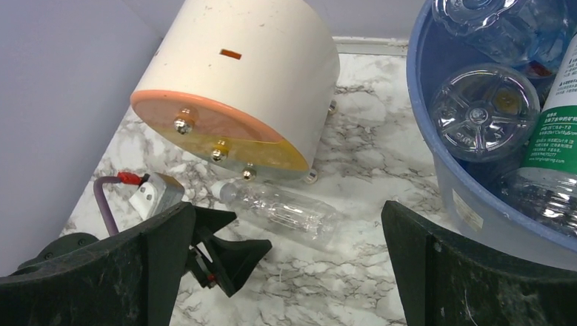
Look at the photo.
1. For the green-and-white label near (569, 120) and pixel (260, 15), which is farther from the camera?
pixel (260, 15)
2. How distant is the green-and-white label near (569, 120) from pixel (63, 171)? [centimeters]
87
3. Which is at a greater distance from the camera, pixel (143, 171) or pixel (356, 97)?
pixel (143, 171)
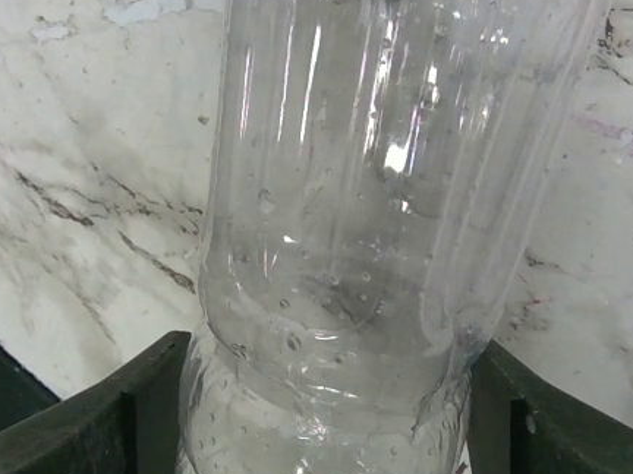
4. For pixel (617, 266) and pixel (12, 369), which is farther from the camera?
pixel (12, 369)
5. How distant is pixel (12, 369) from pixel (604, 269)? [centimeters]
21
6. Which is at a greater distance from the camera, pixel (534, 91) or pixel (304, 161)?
pixel (304, 161)
